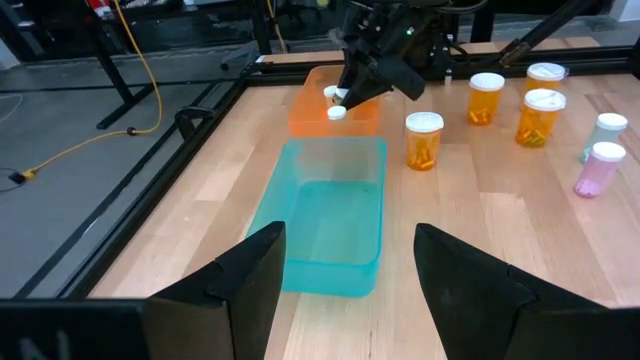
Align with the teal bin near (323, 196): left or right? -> left
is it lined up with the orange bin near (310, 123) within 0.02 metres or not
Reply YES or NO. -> NO
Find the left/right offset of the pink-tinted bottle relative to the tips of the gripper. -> 0.282 metres to the right
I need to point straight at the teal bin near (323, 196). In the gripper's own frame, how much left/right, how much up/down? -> 0.011 metres to the left, 0.106 metres down
